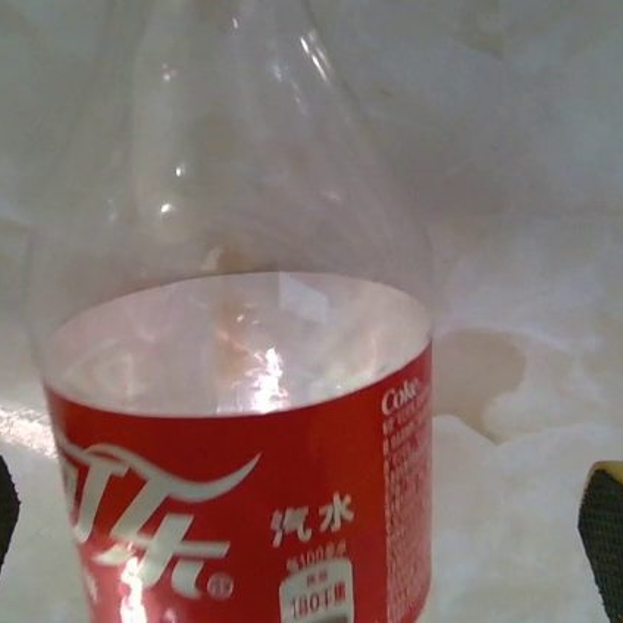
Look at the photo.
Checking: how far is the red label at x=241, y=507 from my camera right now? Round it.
7 cm.
